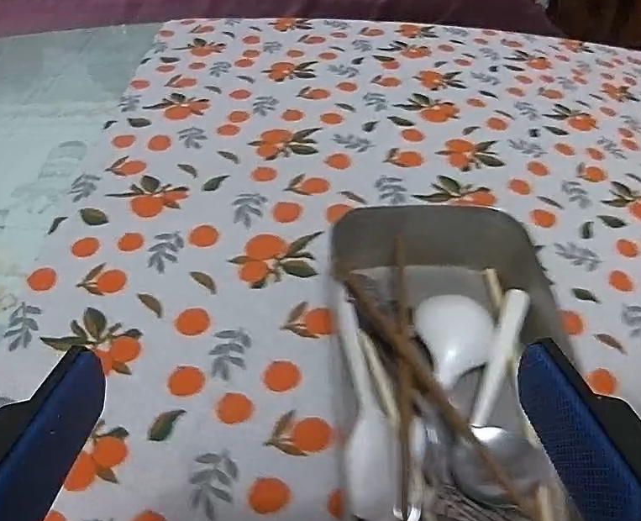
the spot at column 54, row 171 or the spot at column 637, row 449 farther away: The spot at column 54, row 171.
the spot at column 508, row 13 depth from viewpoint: 1008 millimetres.
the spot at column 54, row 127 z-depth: 460 millimetres.
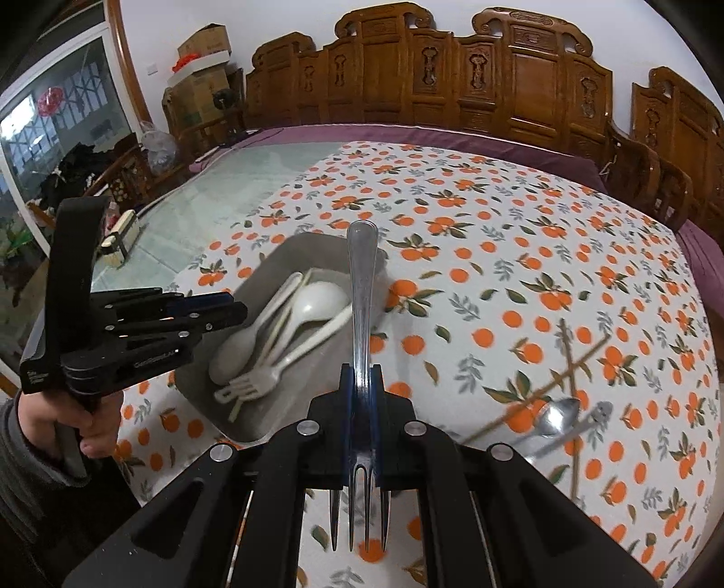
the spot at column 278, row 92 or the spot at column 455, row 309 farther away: The spot at column 278, row 92.
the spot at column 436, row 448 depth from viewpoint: 70 millimetres.
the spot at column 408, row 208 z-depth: 397 millimetres.
